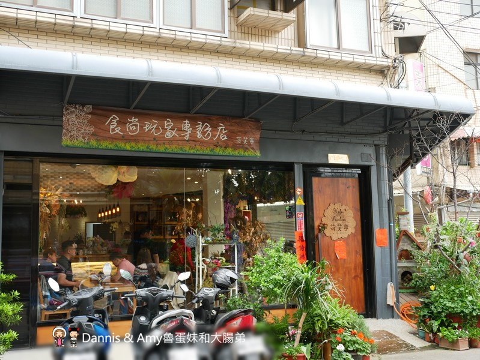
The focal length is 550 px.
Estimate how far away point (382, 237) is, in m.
9.260
